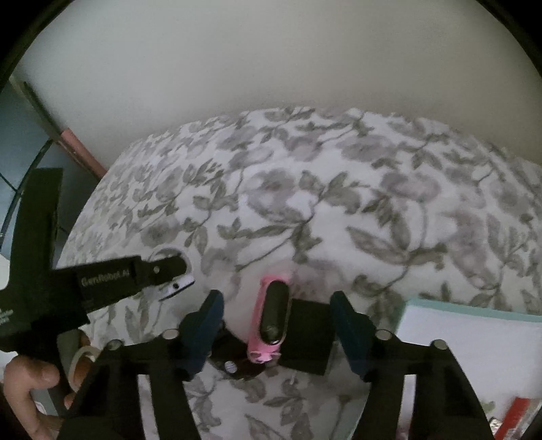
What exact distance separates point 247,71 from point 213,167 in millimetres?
213

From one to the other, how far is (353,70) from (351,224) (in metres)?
0.27

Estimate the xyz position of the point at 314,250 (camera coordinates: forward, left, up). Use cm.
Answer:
(18.1, -3.4, -1.0)

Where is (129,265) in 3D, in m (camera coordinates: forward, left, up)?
(0.101, 0.086, -0.016)

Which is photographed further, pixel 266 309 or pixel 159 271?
pixel 159 271

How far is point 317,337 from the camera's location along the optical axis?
124 millimetres

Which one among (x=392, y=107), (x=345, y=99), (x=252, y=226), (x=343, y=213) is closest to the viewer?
(x=343, y=213)

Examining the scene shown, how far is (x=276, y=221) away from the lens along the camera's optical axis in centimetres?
20.6

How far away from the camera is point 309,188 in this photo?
0.22 metres

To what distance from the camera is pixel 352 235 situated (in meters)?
0.18

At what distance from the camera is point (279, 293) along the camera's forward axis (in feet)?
0.44

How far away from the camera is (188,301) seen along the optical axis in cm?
19.8

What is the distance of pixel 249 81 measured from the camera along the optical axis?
31.8cm

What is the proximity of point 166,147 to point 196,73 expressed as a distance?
19.0 cm

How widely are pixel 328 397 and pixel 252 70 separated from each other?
1.560 ft

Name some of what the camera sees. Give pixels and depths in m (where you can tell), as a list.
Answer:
- floral bedcover (338,203): 0.193 m
- black tracker (273,318): 0.124 m
- black box (307,338): 0.126 m
- teal-rimmed white box (475,342)

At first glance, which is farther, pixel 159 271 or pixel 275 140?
pixel 275 140

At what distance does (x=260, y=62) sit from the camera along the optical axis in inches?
10.84
